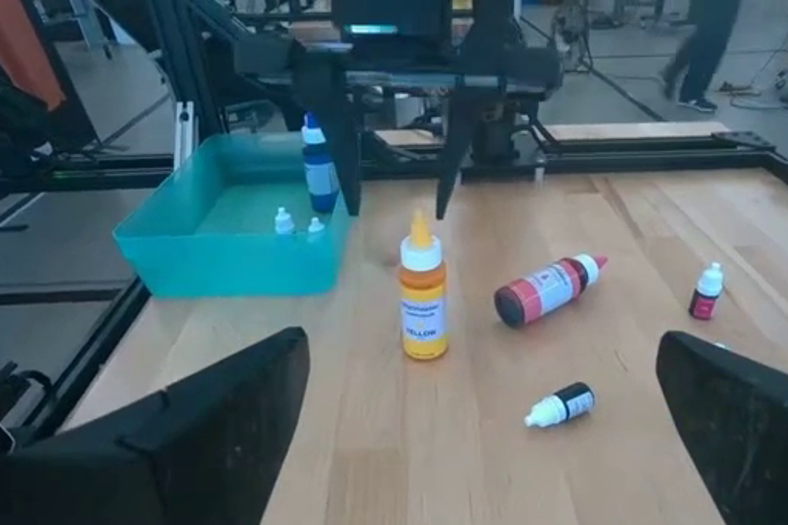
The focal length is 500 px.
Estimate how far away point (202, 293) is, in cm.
44.4
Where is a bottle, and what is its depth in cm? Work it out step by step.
Location: (539, 293)
Opposite edges: (543, 268), (561, 304)
Size in the image = √((561 − 543)² + (304 − 268)²) = 40 px
Actual size ≈ 3.3 cm
Depth = focal length × actual size ÷ size in the image = 500 × 3.3 ÷ 40 = 41.2 cm
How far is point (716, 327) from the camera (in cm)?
40.6
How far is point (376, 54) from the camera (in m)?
0.288
